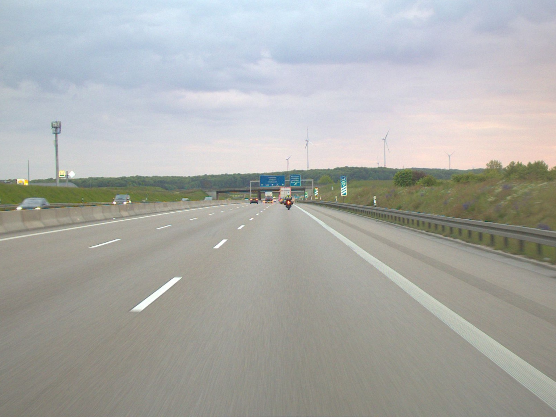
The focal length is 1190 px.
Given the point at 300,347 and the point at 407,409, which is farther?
the point at 300,347

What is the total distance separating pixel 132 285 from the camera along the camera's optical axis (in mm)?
19428

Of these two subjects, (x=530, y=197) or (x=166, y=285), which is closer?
(x=166, y=285)

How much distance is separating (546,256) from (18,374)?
1829 centimetres

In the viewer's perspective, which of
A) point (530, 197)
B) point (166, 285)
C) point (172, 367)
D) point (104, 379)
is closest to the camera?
point (104, 379)

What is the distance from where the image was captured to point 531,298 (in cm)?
1727

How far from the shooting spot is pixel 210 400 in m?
8.89

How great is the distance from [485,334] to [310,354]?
8.43 ft

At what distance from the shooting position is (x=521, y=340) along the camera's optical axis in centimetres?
1234

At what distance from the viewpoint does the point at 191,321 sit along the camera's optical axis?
1404cm

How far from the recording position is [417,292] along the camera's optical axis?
60.1ft

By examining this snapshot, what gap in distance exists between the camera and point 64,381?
9558 millimetres

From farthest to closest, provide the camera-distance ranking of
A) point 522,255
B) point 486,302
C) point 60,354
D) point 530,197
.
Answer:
point 530,197 > point 522,255 > point 486,302 > point 60,354

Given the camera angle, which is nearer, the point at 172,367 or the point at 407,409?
the point at 407,409

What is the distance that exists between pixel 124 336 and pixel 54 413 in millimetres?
4388

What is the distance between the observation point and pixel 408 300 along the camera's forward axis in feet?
54.9

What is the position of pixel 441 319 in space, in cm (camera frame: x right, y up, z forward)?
(197, -133, 1435)

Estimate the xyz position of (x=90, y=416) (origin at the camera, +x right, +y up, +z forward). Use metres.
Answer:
(-1.27, -1.40, 8.08)

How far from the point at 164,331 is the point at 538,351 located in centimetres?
404

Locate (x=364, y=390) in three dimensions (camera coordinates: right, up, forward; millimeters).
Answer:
(676, -1404, 9267)

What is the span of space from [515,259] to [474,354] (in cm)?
1600

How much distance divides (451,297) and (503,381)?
25.5 feet

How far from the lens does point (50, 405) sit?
8.54m
